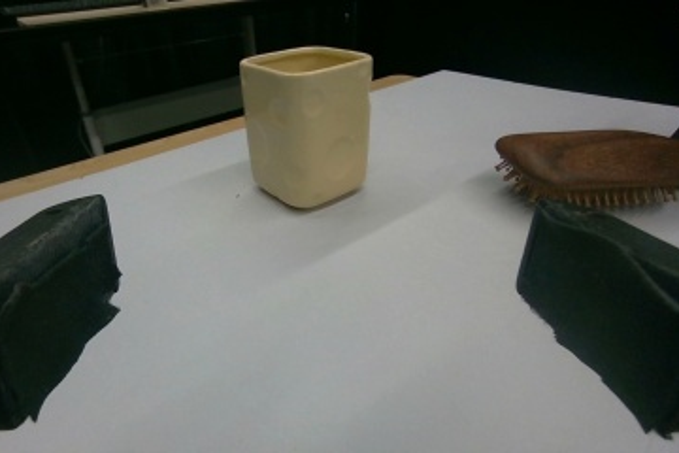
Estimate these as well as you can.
1. Is the cream square cup too wide for the fingers, given they open to 20 cm? (Y/N)
N
2. On the screen, to get to the hairbrush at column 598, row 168, which vertical direction does the cream square cup need to take?
Down
3. Someone wants to drag the hairbrush to the cream square cup. Do they drag it right or left in the picture?
Left
